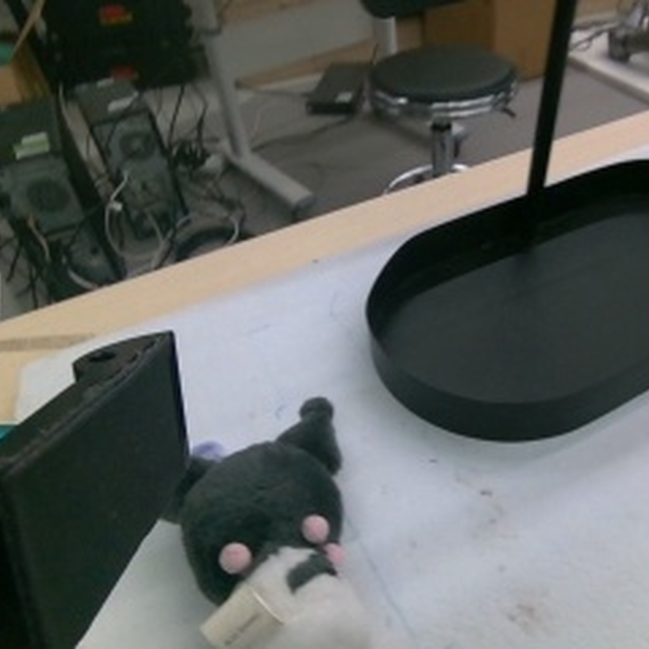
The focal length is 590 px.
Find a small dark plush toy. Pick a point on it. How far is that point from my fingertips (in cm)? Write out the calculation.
Where the fingertips would meet: pixel (455, 363), depth ≈ 11.4 cm
Small dark plush toy: pixel (255, 512), depth ≈ 21.0 cm
Forward = object depth - fingertip depth = 21.0 - 11.4 = 9.6 cm
Right of the fingertips ≈ -6.3 cm
Down from the fingertips ≈ 6.0 cm
Total distance = √(forward² + right² + down²) = √(9.6² + (-6.3)² + 6.0²) = 13.0 cm
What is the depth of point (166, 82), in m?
2.411
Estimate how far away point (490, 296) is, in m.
0.370
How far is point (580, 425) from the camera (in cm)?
29.2
